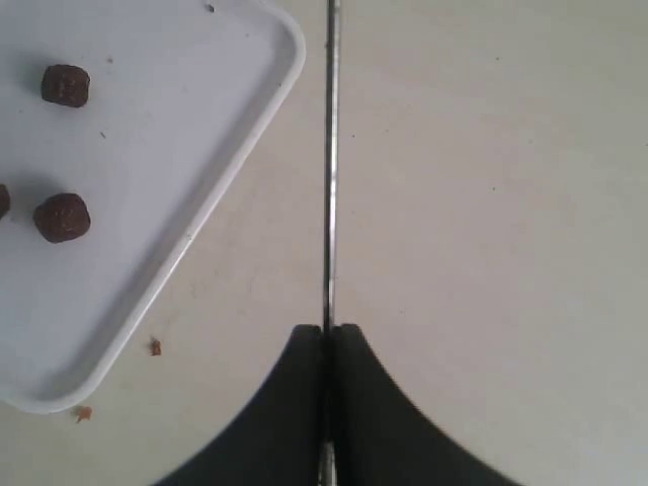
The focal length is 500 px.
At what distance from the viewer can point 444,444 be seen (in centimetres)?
7.0

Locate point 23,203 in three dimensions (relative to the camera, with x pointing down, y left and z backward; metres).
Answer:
(-0.011, 0.165, -0.279)

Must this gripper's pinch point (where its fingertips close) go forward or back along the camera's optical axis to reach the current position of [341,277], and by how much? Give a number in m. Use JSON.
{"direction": "forward", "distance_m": 0.164}

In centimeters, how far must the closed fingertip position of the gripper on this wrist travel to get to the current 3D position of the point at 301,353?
2.3

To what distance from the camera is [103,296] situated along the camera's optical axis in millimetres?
273

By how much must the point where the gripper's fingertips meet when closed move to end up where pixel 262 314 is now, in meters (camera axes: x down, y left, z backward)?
(0.017, 0.035, -0.157)

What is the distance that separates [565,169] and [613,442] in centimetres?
15.7

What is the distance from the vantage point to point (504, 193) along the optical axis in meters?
0.30

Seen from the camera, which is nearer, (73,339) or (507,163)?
(73,339)

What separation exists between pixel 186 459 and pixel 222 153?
0.547ft

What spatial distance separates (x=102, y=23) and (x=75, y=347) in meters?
0.19

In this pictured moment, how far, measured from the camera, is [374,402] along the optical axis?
8.2cm

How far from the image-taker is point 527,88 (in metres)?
0.32

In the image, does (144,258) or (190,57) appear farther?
(190,57)

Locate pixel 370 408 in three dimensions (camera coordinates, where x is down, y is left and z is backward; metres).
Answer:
(0.030, -0.008, -0.080)

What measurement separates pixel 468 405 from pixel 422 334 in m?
0.04

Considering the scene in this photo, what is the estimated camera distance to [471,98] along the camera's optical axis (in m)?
0.31

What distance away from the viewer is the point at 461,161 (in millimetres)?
303

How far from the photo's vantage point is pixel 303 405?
0.08 metres

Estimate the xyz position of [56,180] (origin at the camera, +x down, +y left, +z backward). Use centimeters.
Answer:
(-2.4, 14.9, -28.2)

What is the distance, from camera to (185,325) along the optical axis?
10.77 inches

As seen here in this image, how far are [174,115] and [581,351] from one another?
0.27 meters

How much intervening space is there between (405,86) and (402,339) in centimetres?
15.4

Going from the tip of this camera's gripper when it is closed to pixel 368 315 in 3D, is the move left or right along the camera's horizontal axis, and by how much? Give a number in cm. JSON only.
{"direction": "right", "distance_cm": 2.4}
